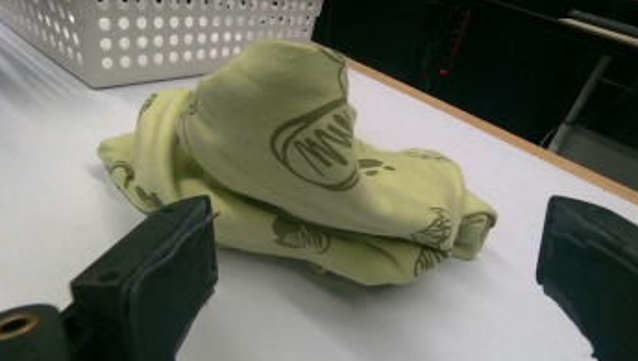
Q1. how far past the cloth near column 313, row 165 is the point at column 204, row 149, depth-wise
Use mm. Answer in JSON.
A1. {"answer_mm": 25}

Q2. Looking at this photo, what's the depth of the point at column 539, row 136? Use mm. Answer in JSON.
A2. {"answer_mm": 1656}

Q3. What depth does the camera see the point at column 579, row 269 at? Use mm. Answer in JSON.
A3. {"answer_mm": 78}

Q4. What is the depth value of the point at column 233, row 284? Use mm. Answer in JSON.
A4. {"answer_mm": 197}

